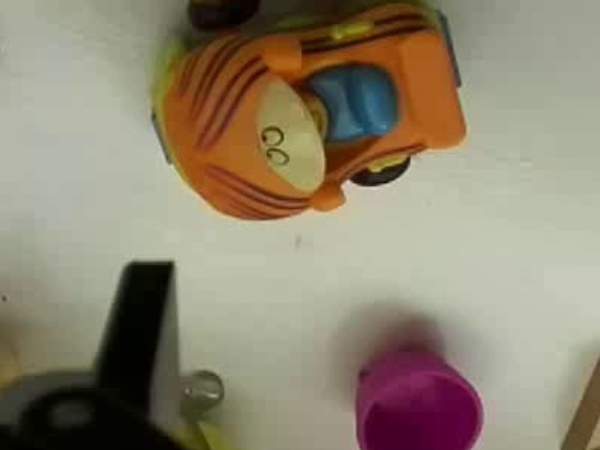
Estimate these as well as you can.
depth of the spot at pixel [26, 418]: 0.116 m.
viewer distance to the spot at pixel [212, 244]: 0.490 m.
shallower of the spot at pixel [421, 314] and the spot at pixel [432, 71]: The spot at pixel [432, 71].
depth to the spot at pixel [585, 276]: 0.521 m.
